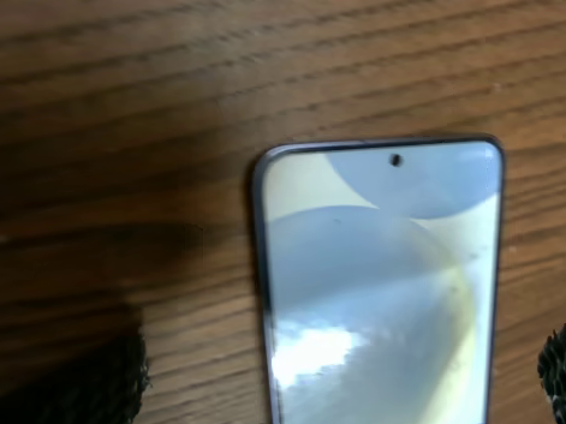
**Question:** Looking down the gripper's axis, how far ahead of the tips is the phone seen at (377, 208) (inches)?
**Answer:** I'd say 1.0 inches.

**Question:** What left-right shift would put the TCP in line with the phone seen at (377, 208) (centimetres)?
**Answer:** For the phone seen at (377, 208): 1.3 centimetres to the right.

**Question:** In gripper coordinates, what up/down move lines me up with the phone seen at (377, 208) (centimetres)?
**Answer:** The up/down offset of the phone seen at (377, 208) from the tool axis, in the end effector's frame, is 2.8 centimetres up.

